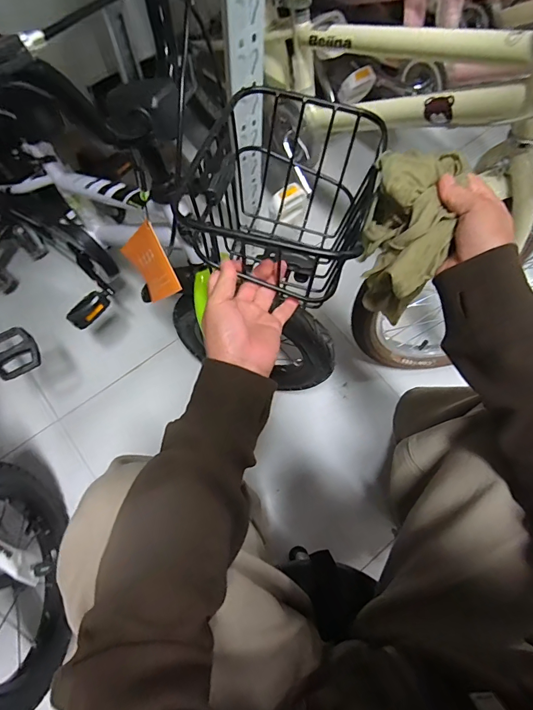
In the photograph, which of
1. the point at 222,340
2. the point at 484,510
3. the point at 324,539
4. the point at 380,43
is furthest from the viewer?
the point at 324,539

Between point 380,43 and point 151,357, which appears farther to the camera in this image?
point 151,357

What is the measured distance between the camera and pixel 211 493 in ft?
0.980

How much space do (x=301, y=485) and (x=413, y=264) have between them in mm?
540

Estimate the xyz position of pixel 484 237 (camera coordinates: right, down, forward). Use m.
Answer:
(0.182, -0.098, 0.333)

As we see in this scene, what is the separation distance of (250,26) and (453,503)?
577 millimetres

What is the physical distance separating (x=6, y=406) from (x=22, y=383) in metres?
0.054

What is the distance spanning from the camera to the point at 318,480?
0.787 metres

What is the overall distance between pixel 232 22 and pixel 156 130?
0.642 ft

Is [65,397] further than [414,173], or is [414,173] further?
[65,397]

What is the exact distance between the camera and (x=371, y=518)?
0.788m

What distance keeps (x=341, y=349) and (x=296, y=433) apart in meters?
0.223

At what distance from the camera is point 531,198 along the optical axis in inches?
18.87

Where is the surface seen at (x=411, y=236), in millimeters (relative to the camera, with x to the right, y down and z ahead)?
(132, -108, 363)

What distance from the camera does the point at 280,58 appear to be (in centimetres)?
72.0

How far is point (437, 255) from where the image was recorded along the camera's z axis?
1.205 feet

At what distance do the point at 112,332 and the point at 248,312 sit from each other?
594 mm

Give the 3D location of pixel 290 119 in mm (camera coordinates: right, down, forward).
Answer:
(43, -420, 712)

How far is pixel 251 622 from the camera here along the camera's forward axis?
15.49 inches

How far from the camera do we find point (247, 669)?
0.358 m

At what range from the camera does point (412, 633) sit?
1.356 feet

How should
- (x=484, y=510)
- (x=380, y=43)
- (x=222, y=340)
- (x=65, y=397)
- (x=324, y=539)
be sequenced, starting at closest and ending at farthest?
(x=222, y=340)
(x=484, y=510)
(x=380, y=43)
(x=324, y=539)
(x=65, y=397)

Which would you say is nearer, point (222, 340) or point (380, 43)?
point (222, 340)
